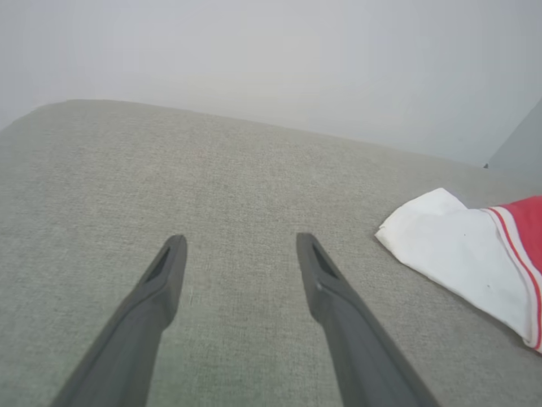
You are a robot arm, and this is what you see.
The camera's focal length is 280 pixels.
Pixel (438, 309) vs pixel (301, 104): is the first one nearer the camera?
Yes.

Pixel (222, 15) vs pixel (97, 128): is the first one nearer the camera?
No.

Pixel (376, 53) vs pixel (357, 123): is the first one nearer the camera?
Yes.

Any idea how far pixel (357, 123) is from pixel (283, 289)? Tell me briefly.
Taking depth into account, pixel (357, 123) and pixel (283, 289) are 487mm apart.

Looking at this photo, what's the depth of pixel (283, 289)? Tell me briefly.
Pixel (283, 289) is at a depth of 196mm.

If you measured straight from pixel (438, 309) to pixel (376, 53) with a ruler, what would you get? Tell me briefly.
In the real scene, pixel (438, 309) and pixel (376, 53) are separated by 448mm, point to point.

